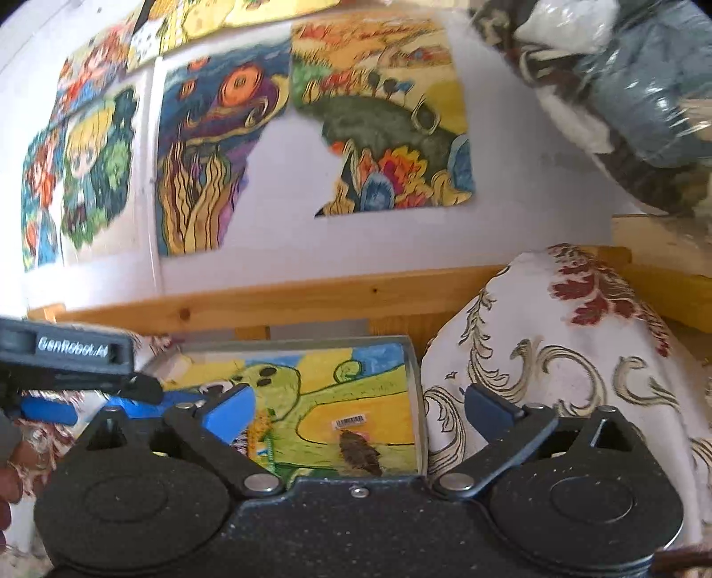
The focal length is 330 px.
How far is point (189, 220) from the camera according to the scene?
49.4cm

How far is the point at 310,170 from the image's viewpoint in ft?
1.546

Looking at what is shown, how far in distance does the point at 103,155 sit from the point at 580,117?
80.7cm

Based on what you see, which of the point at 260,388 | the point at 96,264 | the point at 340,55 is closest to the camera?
the point at 260,388

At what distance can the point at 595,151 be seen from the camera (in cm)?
28.0

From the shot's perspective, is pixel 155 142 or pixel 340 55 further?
pixel 155 142

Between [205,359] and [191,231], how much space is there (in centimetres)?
21.5

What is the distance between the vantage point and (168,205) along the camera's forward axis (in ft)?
1.608

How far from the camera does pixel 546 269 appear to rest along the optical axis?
28.9 centimetres

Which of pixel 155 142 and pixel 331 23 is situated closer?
pixel 331 23

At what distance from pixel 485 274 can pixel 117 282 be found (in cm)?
64.8

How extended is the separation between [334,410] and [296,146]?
383mm

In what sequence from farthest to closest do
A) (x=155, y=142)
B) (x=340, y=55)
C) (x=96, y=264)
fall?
(x=96, y=264) → (x=155, y=142) → (x=340, y=55)

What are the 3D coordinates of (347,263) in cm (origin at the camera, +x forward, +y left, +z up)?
(49.4, 1.9, 6.4)

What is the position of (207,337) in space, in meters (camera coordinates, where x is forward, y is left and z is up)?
(0.459, 0.228, -0.046)

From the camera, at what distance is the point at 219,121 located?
46.0 cm

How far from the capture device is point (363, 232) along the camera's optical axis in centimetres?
48.4

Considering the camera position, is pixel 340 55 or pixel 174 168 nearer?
pixel 340 55

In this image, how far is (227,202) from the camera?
1.598 feet

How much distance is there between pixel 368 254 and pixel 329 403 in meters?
0.233

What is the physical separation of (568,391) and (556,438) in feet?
0.472

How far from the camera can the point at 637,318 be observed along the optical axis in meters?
0.185

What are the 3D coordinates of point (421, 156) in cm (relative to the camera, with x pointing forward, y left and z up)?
(45.6, -9.0, 22.3)
